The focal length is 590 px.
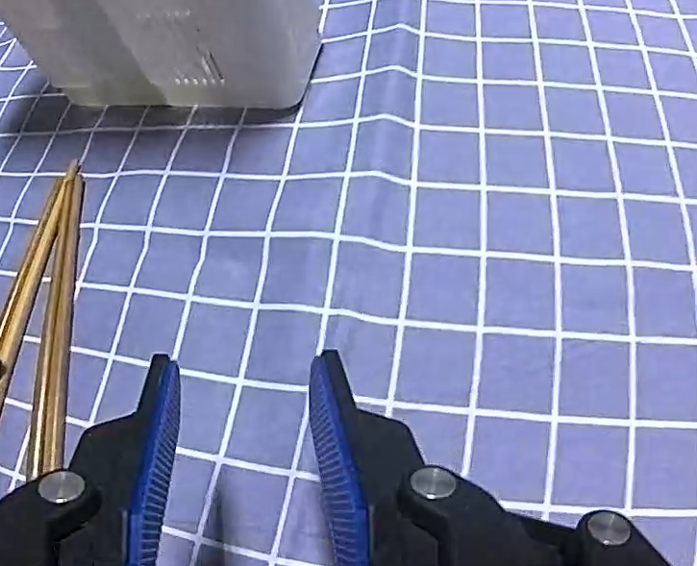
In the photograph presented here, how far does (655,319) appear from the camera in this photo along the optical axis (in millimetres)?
181

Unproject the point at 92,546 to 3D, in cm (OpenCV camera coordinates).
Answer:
(-3.2, 3.6, 6.8)

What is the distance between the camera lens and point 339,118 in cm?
23.8

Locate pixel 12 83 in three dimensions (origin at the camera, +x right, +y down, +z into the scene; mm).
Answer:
(-199, -120, 300)

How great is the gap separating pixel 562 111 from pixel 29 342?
0.236 metres

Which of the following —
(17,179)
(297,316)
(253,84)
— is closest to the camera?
(297,316)

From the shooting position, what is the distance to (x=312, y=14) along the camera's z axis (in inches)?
9.48

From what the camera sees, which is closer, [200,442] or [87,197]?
[200,442]

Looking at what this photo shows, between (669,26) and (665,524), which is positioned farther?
(669,26)

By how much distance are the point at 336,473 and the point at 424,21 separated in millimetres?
225

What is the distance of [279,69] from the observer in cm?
22.6

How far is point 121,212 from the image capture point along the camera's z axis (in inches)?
9.27

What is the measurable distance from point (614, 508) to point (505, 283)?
83 millimetres

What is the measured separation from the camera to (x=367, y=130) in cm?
23.0

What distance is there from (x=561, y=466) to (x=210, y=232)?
0.500 ft

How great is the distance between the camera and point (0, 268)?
0.235 metres

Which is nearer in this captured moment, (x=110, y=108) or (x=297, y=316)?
(x=297, y=316)

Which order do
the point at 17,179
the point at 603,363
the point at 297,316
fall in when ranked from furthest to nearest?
the point at 17,179
the point at 297,316
the point at 603,363

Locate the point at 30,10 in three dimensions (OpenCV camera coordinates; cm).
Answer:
(-13.3, -11.7, 20.8)

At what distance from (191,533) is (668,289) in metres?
0.176

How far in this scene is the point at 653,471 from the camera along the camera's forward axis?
16.0 centimetres

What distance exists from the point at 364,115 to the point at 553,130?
0.077 meters

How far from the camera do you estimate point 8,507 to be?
0.068 metres
